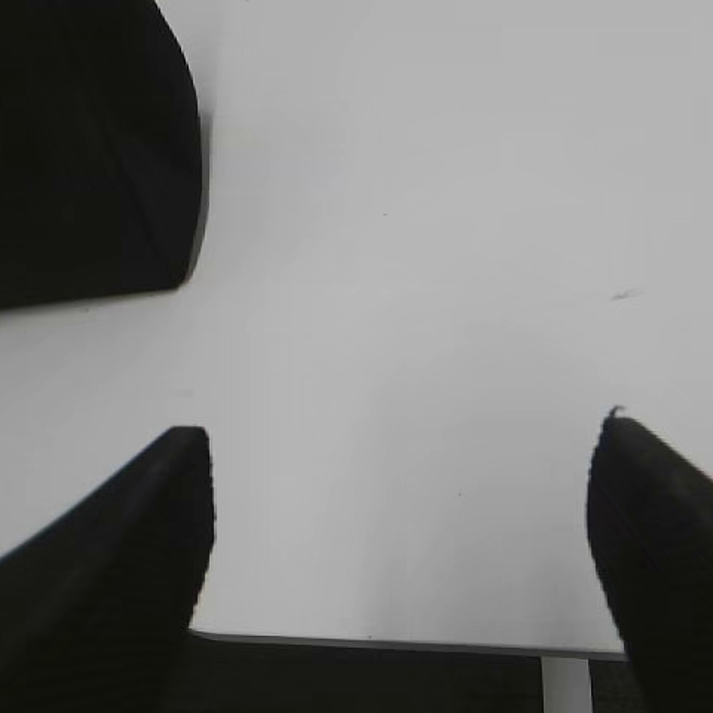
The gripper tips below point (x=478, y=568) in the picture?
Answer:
No.
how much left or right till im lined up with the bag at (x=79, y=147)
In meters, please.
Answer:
Close to 0.143m to the left.
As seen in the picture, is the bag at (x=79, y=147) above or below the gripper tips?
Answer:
In the picture, the bag at (x=79, y=147) is above the gripper tips.
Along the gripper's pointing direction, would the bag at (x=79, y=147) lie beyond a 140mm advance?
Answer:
yes
